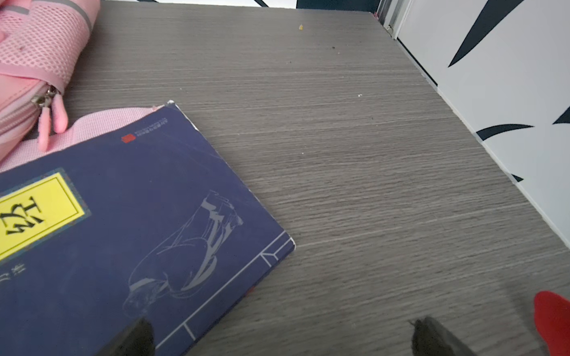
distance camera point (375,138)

About 24.0 cm from the camera.

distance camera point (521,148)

About 27.6 cm from the camera.

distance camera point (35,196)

About 14.6 cm from the camera.

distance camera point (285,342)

About 13.7 cm from the camera.

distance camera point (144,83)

About 24.7 cm from the camera.

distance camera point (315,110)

About 25.4 cm from the camera.

